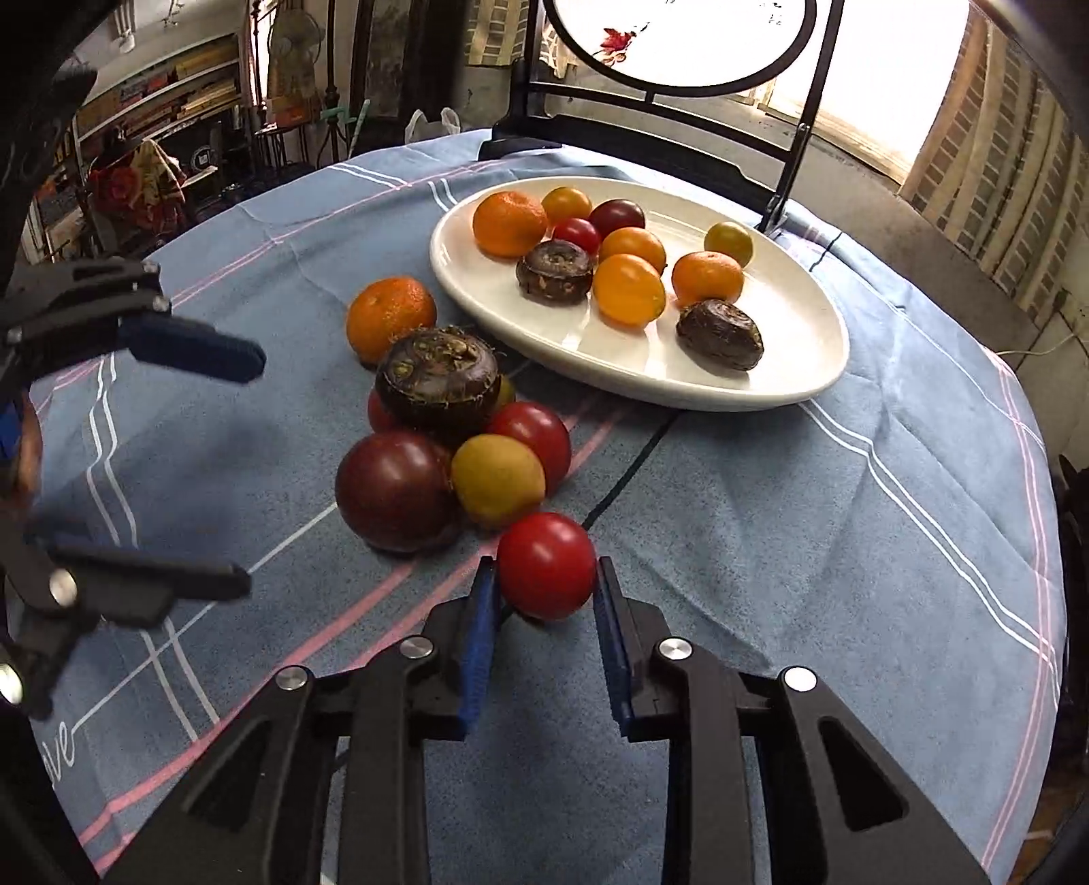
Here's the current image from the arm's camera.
Should the plate near (x=671, y=382) go down or up in the frame in order to reach the red tomato near (x=546, y=554)?
A: down
B: up
=> A
The red tomato near (x=546, y=554) stays where it is. Does the dark brown fruit near (x=712, y=327) need to be moved left or right to reach it?
A: right
B: left
=> B
Considering only width, is the red tomato near (x=546, y=554) narrow enough to pass between fingers opened to 50 millimetres?
A: Yes
B: No
=> A
Which way in the image, up or down, should the robot move the red tomato near (x=546, y=554) to put it at the dark brown fruit near (x=712, y=327)?
A: down
B: up
=> B
quick depth q: does the dark brown fruit near (x=712, y=327) need to go farther from the cam or closer to the cam to get to the red tomato near (x=546, y=554)?
A: farther
B: closer
=> B
